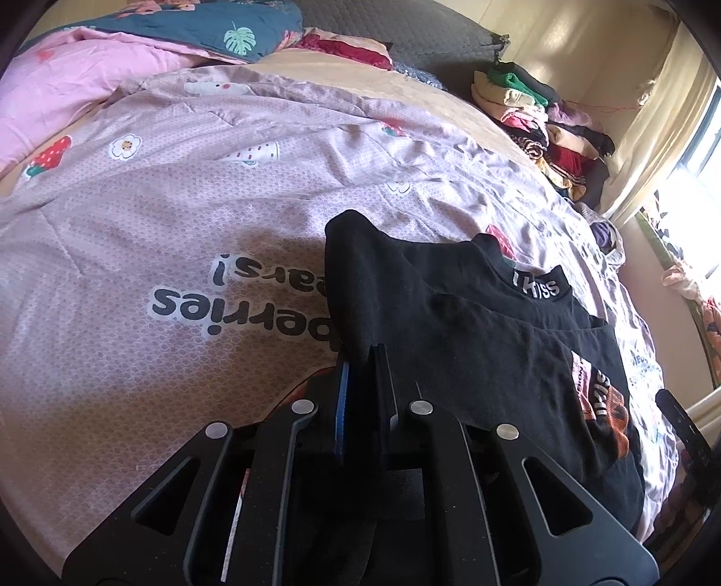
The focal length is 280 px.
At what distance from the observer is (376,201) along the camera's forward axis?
244mm

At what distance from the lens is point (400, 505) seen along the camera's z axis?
91mm

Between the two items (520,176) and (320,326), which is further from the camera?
(520,176)

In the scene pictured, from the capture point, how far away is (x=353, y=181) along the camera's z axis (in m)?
0.253

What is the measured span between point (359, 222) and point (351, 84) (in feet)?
2.308

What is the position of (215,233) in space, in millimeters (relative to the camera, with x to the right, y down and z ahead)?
(-94, -35, 162)

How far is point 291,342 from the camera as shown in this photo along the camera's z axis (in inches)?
5.71

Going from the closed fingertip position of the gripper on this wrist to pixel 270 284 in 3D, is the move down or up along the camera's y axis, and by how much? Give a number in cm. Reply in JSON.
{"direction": "up", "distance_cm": 3.7}

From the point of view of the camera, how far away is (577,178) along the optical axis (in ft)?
4.194

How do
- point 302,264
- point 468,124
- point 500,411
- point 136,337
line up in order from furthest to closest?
point 468,124 > point 302,264 > point 500,411 > point 136,337

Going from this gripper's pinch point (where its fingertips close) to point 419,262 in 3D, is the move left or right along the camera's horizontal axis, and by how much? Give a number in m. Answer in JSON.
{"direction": "right", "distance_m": 0.044}

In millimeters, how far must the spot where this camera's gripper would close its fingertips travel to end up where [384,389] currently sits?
48

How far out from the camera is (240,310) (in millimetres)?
143

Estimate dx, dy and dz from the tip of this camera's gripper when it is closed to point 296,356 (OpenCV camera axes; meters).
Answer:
(-0.034, 0.002, 0.011)

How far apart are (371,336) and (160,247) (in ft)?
0.460

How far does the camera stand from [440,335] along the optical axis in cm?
15.7

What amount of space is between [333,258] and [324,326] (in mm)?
40

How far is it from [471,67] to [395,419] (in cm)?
204.6

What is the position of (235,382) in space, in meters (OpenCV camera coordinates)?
(-0.061, 0.047, 0.121)

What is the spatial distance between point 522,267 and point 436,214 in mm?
122

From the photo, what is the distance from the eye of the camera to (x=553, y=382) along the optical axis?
0.165 m

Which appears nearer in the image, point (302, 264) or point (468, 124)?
point (302, 264)

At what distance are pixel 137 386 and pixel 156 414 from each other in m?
0.018

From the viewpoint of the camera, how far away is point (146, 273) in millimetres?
129

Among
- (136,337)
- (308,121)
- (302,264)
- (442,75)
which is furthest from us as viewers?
(442,75)

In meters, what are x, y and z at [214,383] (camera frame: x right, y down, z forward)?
(-0.071, 0.047, 0.116)

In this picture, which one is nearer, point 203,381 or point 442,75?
point 203,381
